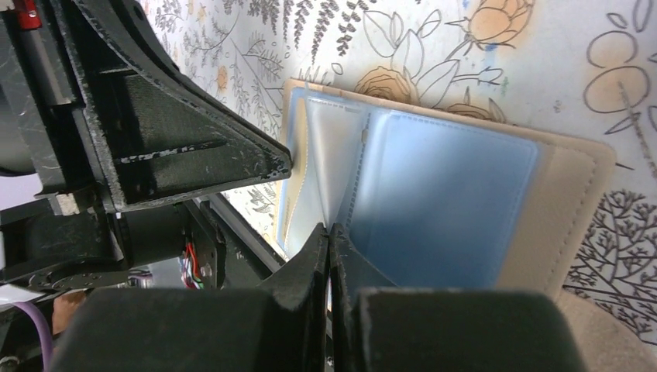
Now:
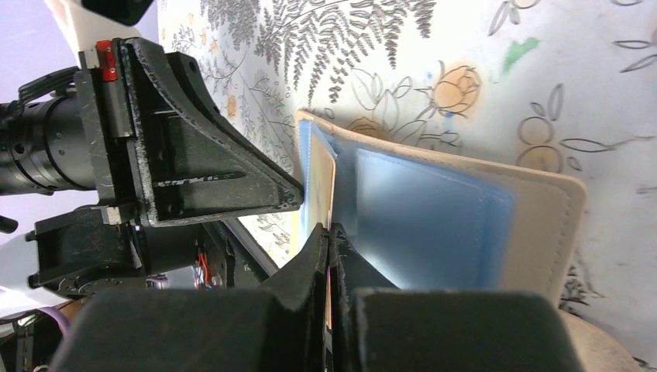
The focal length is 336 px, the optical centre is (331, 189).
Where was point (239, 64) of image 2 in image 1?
[231, 29]
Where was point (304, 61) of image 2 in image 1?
[306, 13]
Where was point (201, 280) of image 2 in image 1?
[188, 274]
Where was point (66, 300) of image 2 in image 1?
[39, 295]
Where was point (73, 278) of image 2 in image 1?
[45, 274]
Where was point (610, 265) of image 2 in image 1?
out of view
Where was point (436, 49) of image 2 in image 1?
out of view
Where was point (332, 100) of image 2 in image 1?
[341, 52]
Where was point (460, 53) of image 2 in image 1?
out of view
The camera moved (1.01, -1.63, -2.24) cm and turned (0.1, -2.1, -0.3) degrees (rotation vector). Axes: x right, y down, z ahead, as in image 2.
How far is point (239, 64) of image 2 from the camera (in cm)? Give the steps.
Match in image 1: (231, 29)
Lens distortion: small
With the camera's turn undone = (231, 29) rotated by (-0.1, 2.1, 0.3) degrees = (245, 31)
Disparity in y = 31 - 64 = -33 px
Pixels from centre = 31 - 189 = -158 px
Depth = (focal length * move down - pixels from centre * move ahead) / disparity = (336 * (-1.63) - (-158) * (-2.24)) / (-33) = (-547.68 - 353.92) / (-33) = -901.6 / (-33) = 27.3 cm
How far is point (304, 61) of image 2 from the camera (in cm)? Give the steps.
Match in image 1: (306, 13)
Lens distortion: small
With the camera's turn undone = (306, 13) rotated by (-0.1, 2.1, 0.3) degrees = (319, 14)
Disparity in y = 14 - 61 = -47 px
Pixels from centre = 14 - 189 = -175 px
Depth = (focal length * move down - pixels from centre * move ahead) / disparity = (336 * (-1.63) - (-175) * (-2.24)) / (-47) = (-547.68 - 392) / (-47) = -939.68 / (-47) = 20.0 cm
